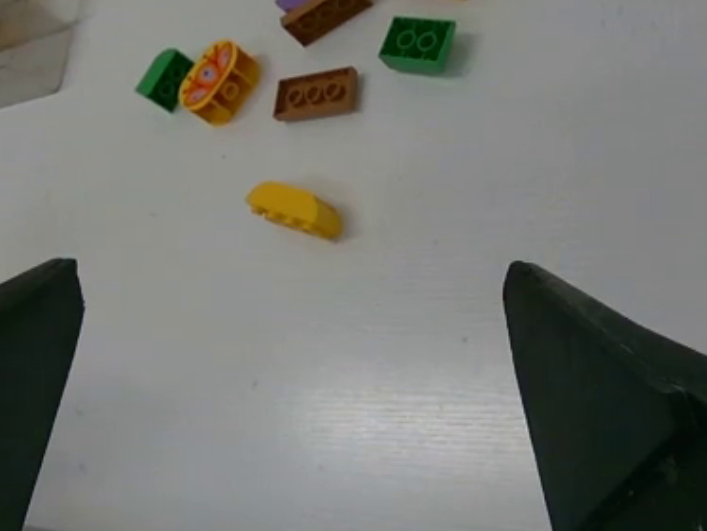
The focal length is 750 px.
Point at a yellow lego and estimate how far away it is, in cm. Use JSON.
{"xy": [295, 208], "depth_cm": 48.3}
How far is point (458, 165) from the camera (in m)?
0.465
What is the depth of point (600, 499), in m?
0.099
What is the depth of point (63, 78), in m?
0.736
